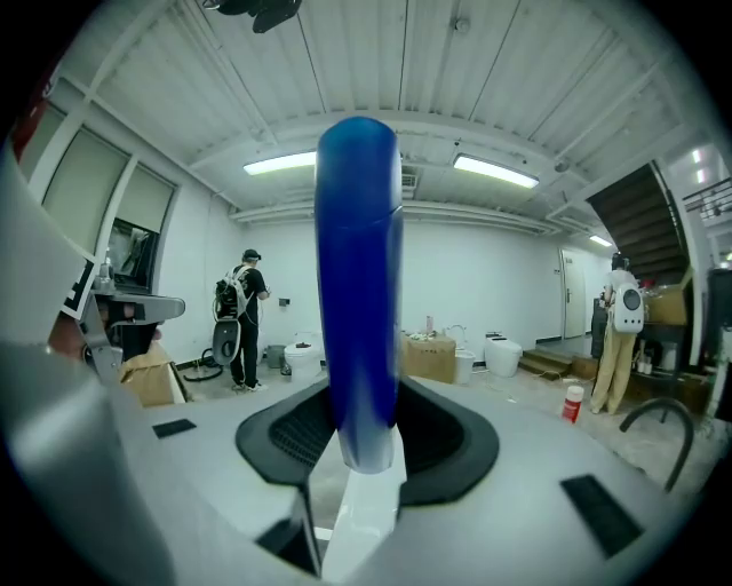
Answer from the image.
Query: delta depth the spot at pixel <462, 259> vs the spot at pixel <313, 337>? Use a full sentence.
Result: Depth-wise, the spot at pixel <462, 259> exceeds the spot at pixel <313, 337> by 0.37 meters.
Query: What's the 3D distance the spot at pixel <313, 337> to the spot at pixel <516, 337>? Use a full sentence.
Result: The estimated distance from the spot at pixel <516, 337> to the spot at pixel <313, 337> is 3.60 meters.
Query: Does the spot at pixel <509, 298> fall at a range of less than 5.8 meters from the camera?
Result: yes
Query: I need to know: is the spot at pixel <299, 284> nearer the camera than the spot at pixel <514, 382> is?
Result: no
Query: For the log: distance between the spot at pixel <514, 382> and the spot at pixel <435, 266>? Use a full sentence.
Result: A string stretched from the spot at pixel <514, 382> to the spot at pixel <435, 266> would measure 2.16 meters.
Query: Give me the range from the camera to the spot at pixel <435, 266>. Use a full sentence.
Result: From the lens, the spot at pixel <435, 266> is about 2.79 meters away.
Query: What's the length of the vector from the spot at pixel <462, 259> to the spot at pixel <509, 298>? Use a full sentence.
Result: Measured point to point, the spot at pixel <462, 259> and the spot at pixel <509, 298> are 1.19 meters apart.
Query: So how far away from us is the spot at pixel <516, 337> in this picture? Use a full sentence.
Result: Relative to the camera, the spot at pixel <516, 337> sits at a depth of 2.62 meters.
